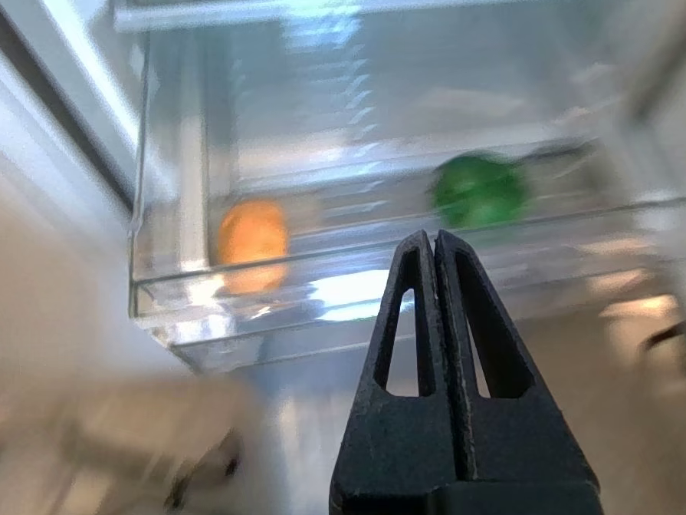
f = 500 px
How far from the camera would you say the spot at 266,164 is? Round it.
56 cm
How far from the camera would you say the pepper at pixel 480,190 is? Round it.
44 cm
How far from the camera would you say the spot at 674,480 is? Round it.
110 cm
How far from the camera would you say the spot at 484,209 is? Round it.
44 cm
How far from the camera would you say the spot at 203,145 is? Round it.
50 cm
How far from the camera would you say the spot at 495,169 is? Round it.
44 cm
